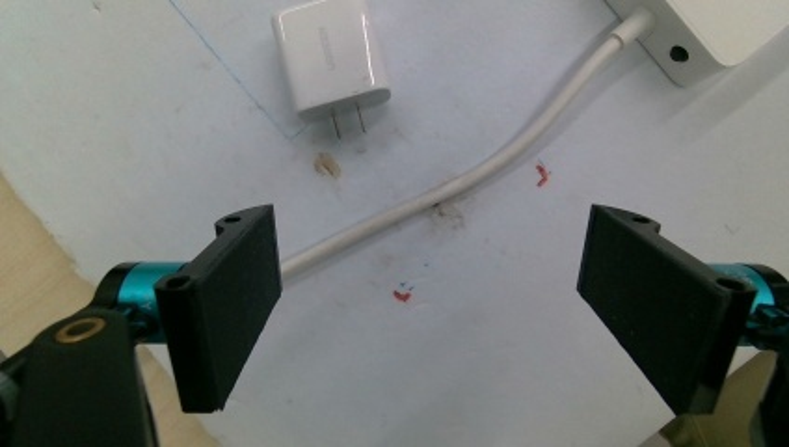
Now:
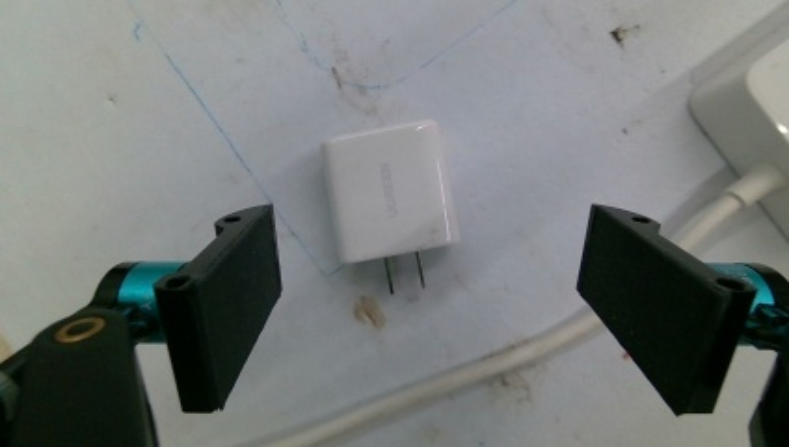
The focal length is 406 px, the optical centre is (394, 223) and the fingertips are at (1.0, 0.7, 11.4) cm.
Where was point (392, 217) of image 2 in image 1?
[331, 70]
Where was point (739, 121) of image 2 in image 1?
out of view
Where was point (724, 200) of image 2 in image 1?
[609, 41]
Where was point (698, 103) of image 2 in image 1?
out of view
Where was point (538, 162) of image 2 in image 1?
[458, 29]
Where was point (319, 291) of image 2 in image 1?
[284, 152]
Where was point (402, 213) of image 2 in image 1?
[339, 65]
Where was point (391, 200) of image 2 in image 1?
[329, 56]
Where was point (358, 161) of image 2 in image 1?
[301, 27]
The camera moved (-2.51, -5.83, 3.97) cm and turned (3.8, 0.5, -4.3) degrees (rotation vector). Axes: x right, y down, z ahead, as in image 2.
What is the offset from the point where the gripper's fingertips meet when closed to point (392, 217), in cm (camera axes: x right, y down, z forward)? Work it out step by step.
Match in image 1: (331, 70)
Lens distortion: small
With the camera's turn undone = (331, 70) rotated by (-3.8, -0.5, 4.3) degrees = (339, 96)
Shift in y = 96 - 217 = -121 px
Pixels from centre = 96 - 223 = -127 px
Depth = (focal length * move down - pixels from centre * move ahead) / shift = (406 * (-5.83) - (-127) * 3.97) / (-121) = (-2366.98 - (-504.19)) / (-121) = -1862.79 / (-121) = 15.4 cm
Right of the camera = (x - centre x) * depth / focal length = (392 - 394) * 15.4 / 406 = -0.1 cm
Down from the camera = (y - centre y) * depth / focal length = (217 - 223) * 15.4 / 406 = -0.2 cm
From the fingertips = (right, down, depth) - fingertips = (-0.1, -0.2, 15.4) - (1.0, 0.7, 11.4) = (-1.1, -0.9, 4.0) cm
Between the fingers? no
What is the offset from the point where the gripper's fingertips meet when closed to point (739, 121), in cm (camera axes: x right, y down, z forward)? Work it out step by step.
Match in image 1: out of view, so can't triangulate
Depth ≈ 15.8 cm
Right of the camera ≈ 13.6 cm
Down from the camera ≈ -4.0 cm
From the fingertips = (right, down, depth) - fingertips = (13.6, -4.0, 15.8) - (1.0, 0.7, 11.4) = (12.6, -4.7, 4.4) cm
Between the fingers? no
